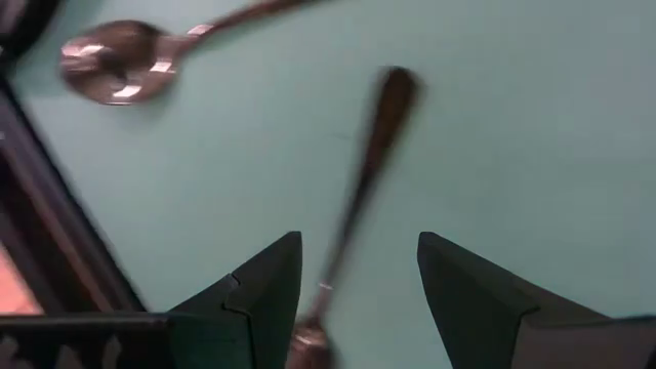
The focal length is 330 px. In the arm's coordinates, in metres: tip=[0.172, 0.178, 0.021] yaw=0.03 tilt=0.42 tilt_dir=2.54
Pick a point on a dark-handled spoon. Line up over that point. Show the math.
Dark-handled spoon: pixel (361, 195)
Spot straight below the gripper: (381, 225)
Offset right in the picture ≈ -0.009 m
Offset up in the picture ≈ 0.012 m
Picture right, in the arm's axes = (cos(yaw), sin(yaw)) = (cos(0.03), sin(0.03)) = (1.000, 0.030)
Picture up, in the arm's axes = (-sin(yaw), cos(yaw)) = (-0.030, 1.000)
Move = offset right × picture right + offset up × picture up = -0.009 × (1.000, 0.030) + 0.012 × (-0.030, 1.000) = (-0.009, 0.012) m
Goal = tip + move = (0.172, 0.178) + (-0.009, 0.012) = (0.163, 0.190) m
Length of the move = √((-0.009)² + 0.012²) = 0.015 m
Lined up to begin with (within 0.02 m)? 0.015 < 0.02, so yes
